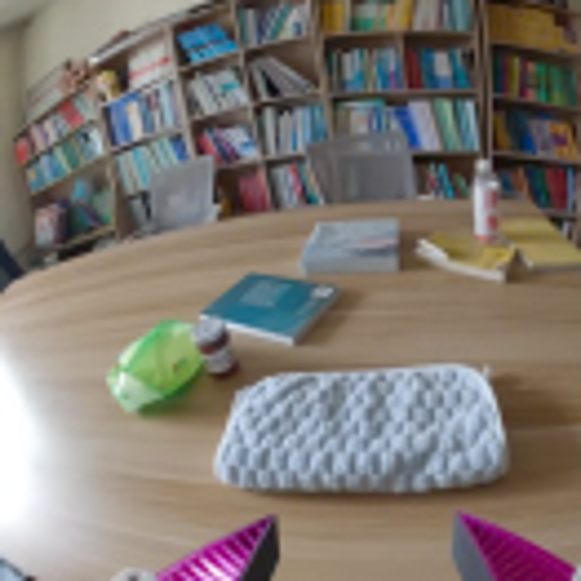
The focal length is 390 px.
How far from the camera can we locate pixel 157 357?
618 millimetres

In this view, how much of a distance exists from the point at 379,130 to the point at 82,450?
1946 millimetres

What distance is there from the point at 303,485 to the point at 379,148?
1547 millimetres

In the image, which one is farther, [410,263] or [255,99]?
[255,99]

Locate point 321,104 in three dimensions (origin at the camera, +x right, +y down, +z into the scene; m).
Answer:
(0.122, -1.013, 1.911)

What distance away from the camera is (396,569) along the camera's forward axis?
303mm

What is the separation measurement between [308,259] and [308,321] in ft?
0.67

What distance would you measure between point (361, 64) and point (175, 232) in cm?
128.9

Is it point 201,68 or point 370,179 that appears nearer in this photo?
point 370,179

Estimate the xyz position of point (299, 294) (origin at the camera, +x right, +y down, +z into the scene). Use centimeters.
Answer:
(1.7, 0.8, 76.1)

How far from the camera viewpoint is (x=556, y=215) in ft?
6.03

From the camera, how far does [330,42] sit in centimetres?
175.5

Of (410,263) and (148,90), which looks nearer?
(410,263)

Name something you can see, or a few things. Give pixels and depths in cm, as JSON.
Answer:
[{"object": "teal book", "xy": [272, 308], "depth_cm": 74.1}, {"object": "round wooden table", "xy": [126, 476], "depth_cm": 48.8}, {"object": "small bottle", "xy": [485, 201], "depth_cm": 77.5}, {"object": "light grey-white towel", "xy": [361, 427], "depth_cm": 43.3}]

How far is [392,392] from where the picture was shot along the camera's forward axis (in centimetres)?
47.9

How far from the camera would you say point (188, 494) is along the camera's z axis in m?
0.44

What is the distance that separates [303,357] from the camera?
62.7cm

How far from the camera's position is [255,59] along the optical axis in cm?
184.0
